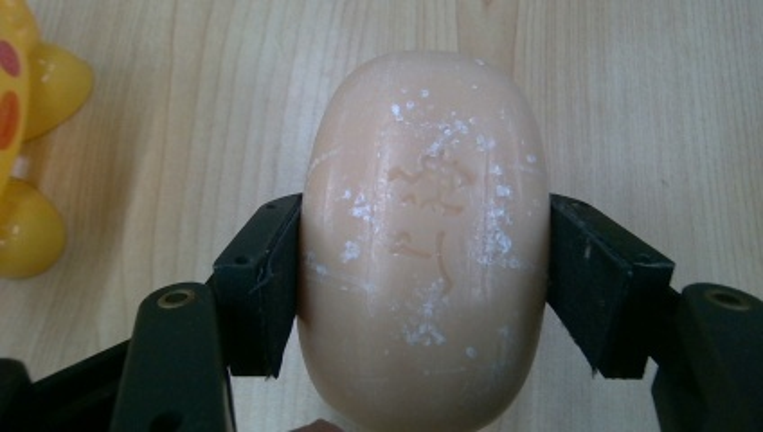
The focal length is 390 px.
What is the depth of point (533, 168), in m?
0.082
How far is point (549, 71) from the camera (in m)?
0.148
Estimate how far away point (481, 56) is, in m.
0.150
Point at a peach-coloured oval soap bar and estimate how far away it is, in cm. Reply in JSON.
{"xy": [425, 227], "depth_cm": 7.4}
